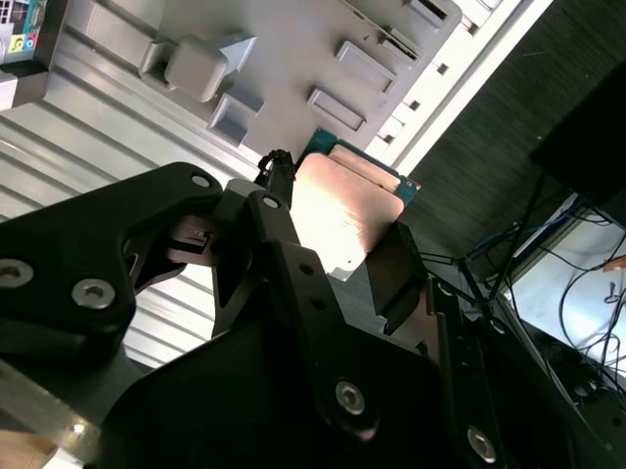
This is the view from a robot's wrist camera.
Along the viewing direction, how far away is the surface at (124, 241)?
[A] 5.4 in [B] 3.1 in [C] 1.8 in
B
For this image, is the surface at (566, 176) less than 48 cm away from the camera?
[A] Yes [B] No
B
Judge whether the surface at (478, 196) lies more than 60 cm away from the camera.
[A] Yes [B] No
A
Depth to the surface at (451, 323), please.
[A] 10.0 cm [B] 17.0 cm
A
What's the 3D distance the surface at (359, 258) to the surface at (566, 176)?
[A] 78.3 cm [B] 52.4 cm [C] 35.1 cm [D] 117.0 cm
D
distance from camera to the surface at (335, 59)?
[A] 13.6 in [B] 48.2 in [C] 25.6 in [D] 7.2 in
A
